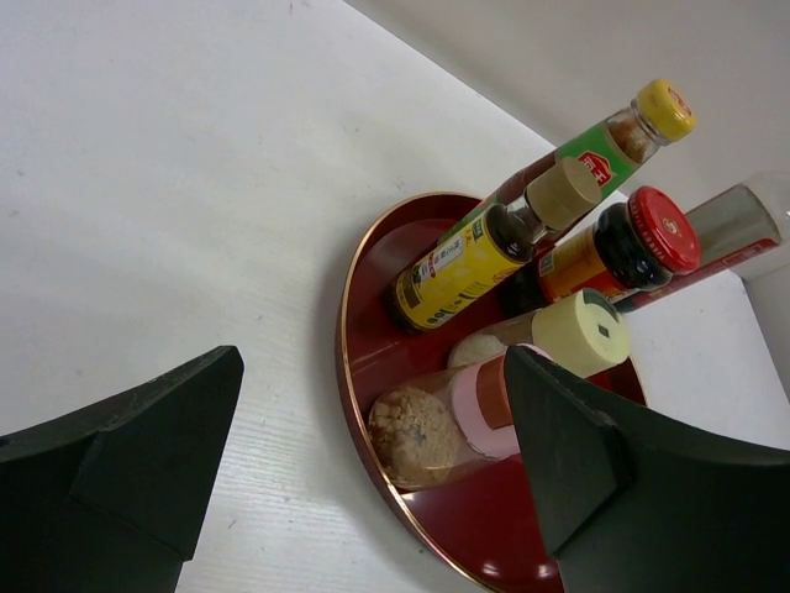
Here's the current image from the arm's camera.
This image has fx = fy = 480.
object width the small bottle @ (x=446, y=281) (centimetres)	4
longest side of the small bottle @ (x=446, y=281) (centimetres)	15
